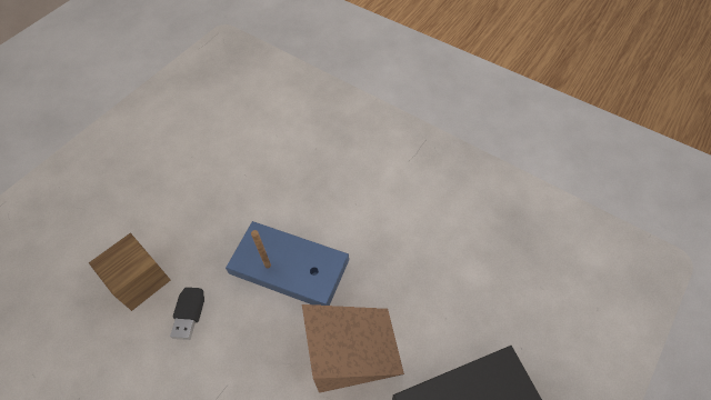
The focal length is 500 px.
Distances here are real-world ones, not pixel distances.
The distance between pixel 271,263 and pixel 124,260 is 3.6 inches.
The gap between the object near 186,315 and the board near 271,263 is 0.8 inches.
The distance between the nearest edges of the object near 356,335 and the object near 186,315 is 2.8 inches.
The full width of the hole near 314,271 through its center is 0.2 inches.
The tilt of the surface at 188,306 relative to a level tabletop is 0°.
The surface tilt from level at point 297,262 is 0°.
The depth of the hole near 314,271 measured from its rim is 0.3 inches.
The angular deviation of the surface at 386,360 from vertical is 55°.
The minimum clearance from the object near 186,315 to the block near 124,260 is 0.6 inches.
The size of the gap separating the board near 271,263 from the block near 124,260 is 1.5 inches.
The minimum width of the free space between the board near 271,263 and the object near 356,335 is 0.3 inches.
